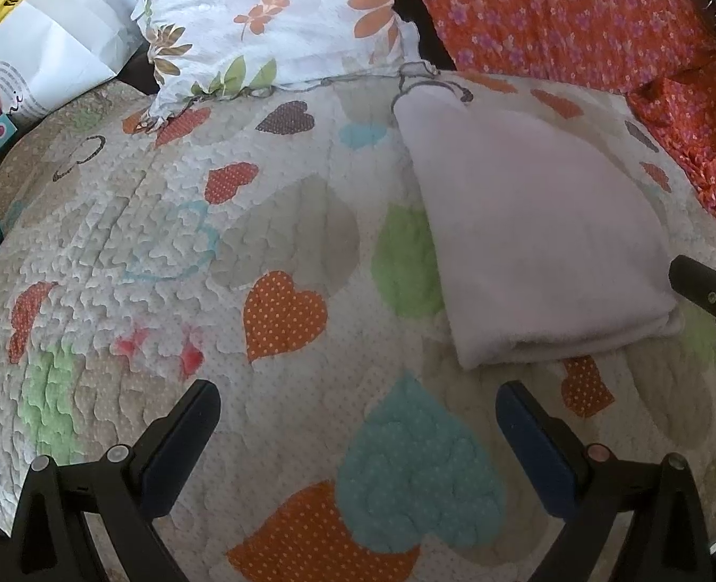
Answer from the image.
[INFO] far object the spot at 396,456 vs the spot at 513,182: The spot at 513,182
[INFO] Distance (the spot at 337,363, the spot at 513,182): 6 inches
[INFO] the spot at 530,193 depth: 7 inches
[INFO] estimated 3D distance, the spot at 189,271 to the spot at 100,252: 5 inches
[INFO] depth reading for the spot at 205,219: 10 inches
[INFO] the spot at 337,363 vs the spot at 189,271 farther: The spot at 189,271
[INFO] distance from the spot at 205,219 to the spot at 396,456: 9 inches
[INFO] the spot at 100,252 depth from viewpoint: 10 inches
